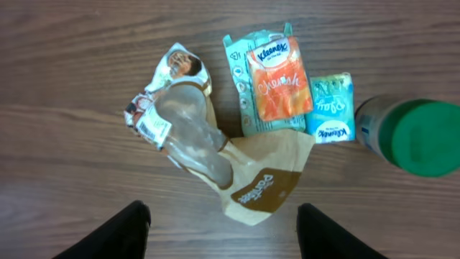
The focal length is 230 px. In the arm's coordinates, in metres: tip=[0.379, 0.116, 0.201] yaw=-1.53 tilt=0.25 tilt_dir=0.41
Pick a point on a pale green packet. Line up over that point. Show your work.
Pale green packet: at (259, 38)
Going straight down, the gripper lands at: (242, 129)
Gap right in the picture ≈ 0.016 m
Gap up in the picture ≈ 0.099 m
Picture right, in the arm's axes = (cos(yaw), sin(yaw)) = (cos(-1.53), sin(-1.53)) = (0.041, -0.999)
Picture up, in the arm's axes = (-sin(yaw), cos(yaw)) = (0.999, 0.041)
Move = gap right · picture right + gap up · picture up = 0.016 · (0.041, -0.999) + 0.099 · (0.999, 0.041) = (0.100, -0.012) m
Target = tip + move = (0.379, 0.116) + (0.100, -0.012) = (0.479, 0.104) m
Distance to move = √(0.100² + (-0.012)²) = 0.101 m
Lined up already (within 0.02 m)? 0.101 ≥ 0.02, so no
